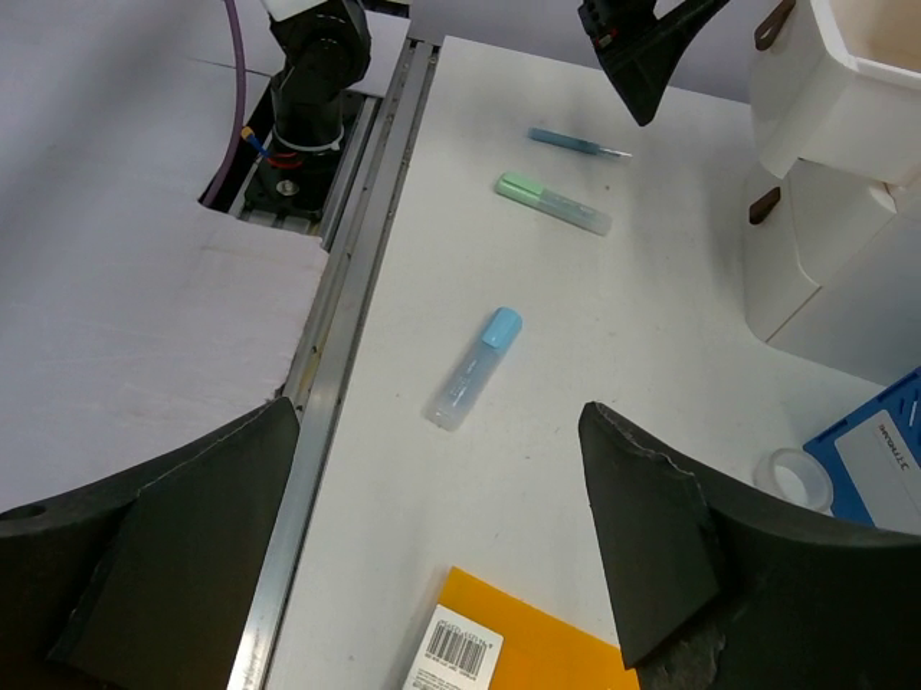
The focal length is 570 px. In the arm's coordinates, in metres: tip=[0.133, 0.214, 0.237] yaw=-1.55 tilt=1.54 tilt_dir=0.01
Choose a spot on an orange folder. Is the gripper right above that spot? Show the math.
Orange folder: at (549, 654)
Spot straight below the gripper: (375, 611)
Gap right in the picture: about 0.101 m
Gap up in the picture: about -0.020 m
Picture right, in the arm's axes = (cos(yaw), sin(yaw)) = (cos(-1.55), sin(-1.55)) = (0.021, -1.000)
Picture up, in the arm's axes = (-sin(yaw), cos(yaw)) = (1.000, 0.021)
Move = gap right * picture right + gap up * picture up = 0.101 * (0.021, -1.000) + (-0.020) * (1.000, 0.021) = (-0.018, -0.101) m
New position = tip + move = (0.133, 0.214) + (-0.018, -0.101) = (0.115, 0.113) m
Distance to move = sqrt((-0.018)^2 + (-0.101)^2) = 0.103 m
Lined up (within 0.02 m)? 0.103 >= 0.02, so no
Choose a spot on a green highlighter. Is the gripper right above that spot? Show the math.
Green highlighter: at (513, 186)
Spot straight below the gripper: (375, 611)
Gap right in the picture: about 0.095 m
Gap up in the picture: about 0.388 m
Picture right, in the arm's axes = (cos(yaw), sin(yaw)) = (cos(-1.55), sin(-1.55)) = (0.021, -1.000)
Picture up, in the arm's axes = (-sin(yaw), cos(yaw)) = (1.000, 0.021)
Move = gap right * picture right + gap up * picture up = 0.095 * (0.021, -1.000) + 0.388 * (1.000, 0.021) = (0.390, -0.087) m
New position = tip + move = (0.133, 0.214) + (0.390, -0.087) = (0.523, 0.127) m
Distance to move = sqrt(0.390^2 + (-0.087)^2) = 0.400 m
Lined up (within 0.02 m)? 0.400 >= 0.02, so no
